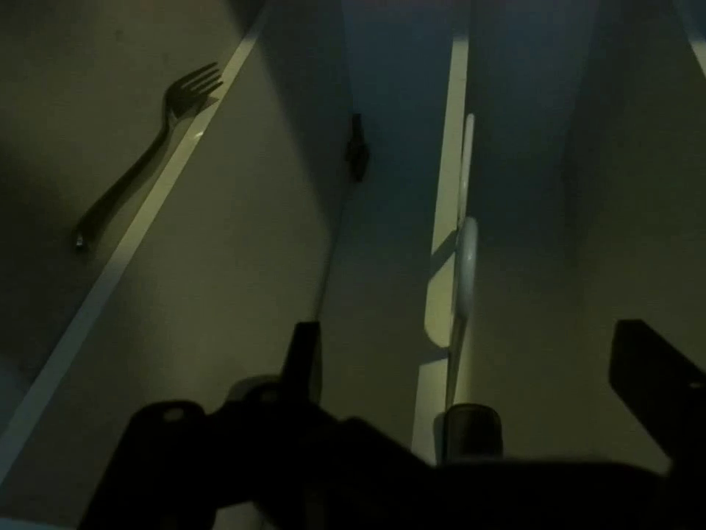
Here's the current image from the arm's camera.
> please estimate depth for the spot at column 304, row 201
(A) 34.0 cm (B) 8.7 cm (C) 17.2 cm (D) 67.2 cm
(D) 67.2 cm
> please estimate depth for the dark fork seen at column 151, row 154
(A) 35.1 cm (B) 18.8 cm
(A) 35.1 cm
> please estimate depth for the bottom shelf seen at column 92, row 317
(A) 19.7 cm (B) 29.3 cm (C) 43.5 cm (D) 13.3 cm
(B) 29.3 cm
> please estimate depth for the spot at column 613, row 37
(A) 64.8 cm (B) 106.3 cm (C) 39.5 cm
(A) 64.8 cm
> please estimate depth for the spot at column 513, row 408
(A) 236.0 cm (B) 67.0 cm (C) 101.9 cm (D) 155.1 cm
(B) 67.0 cm
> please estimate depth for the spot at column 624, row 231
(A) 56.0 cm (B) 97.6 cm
(A) 56.0 cm
